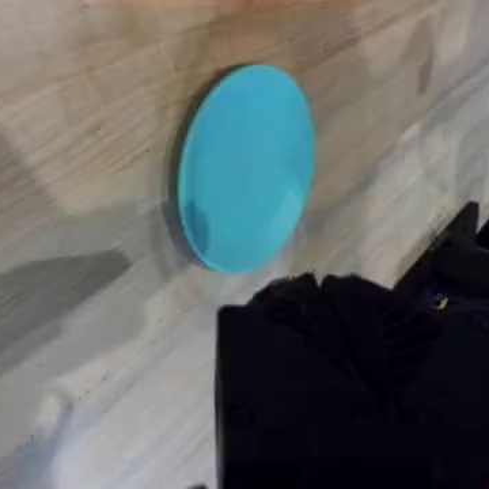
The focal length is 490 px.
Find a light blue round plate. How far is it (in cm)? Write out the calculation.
Pixel: (250, 140)
Edge pixels: (245, 67), (245, 270)
Apparent span = 270 - 67 = 203 px
Physical span ≈ 11.4 cm
Distance = focal length · physical span / apparent span = 490 · 11.4 / 203 = 27.5 cm
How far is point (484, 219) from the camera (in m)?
0.66
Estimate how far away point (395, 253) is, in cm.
47.2
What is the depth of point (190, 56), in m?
0.23
